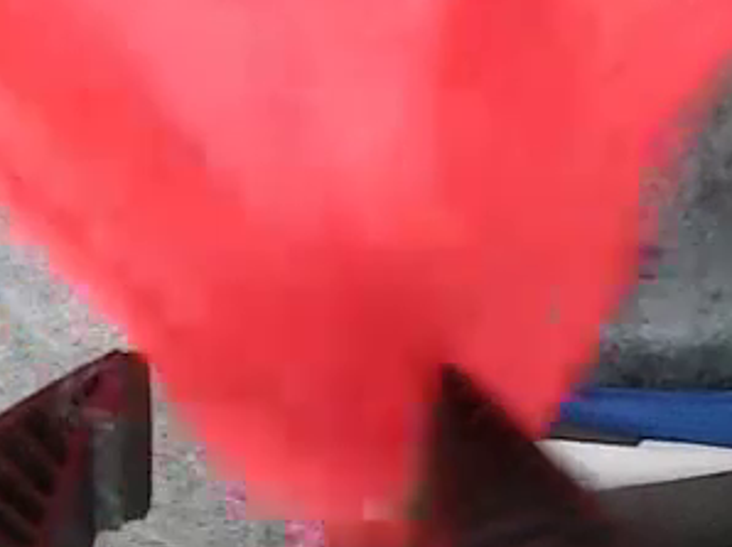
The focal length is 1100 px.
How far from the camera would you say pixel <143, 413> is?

12.2 centimetres.

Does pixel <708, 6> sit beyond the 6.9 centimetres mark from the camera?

Yes.

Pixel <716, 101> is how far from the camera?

16.4 centimetres.

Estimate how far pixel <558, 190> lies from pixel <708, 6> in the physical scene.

3.1 centimetres.

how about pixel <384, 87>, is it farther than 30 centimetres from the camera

No.

